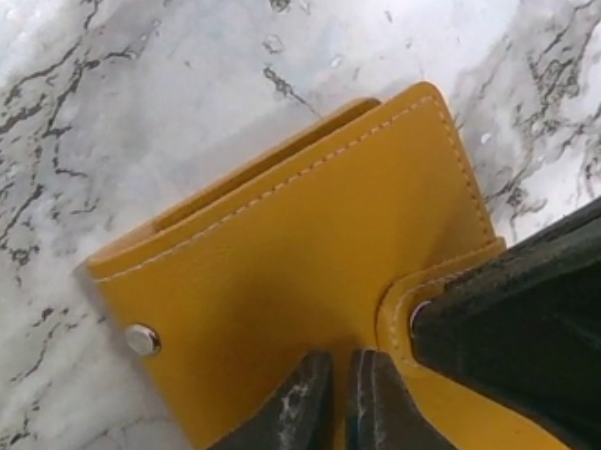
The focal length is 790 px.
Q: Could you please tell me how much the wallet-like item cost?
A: Sorry, the photo can't tell.
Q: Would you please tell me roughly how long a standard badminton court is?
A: A standard badminton court is about 13.4 metres long.
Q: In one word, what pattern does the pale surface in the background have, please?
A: Marbled
Q: the depth at point (313, 227)? Report lengths in meters. Round it. Leave out the unit.
A: 0.15
Q: How far is point (278, 62) from me, looking through this camera? Report lengths in meters. Round it. Leave out the unit.
A: 0.16
Q: How far from point (313, 227) is point (113, 274)? Report lengths in meters. Round it. Leave out the unit.
A: 0.04
Q: Where along the depth axis is the snap stud seen at (140, 340), counting from the camera? Report lengths in meters. Round it. Leave out the unit.
A: 0.14
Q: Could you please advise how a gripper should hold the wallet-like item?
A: Grip it gently across its thickness, keeping the jaws clear of the metal stud so that the surface isn't scratched.
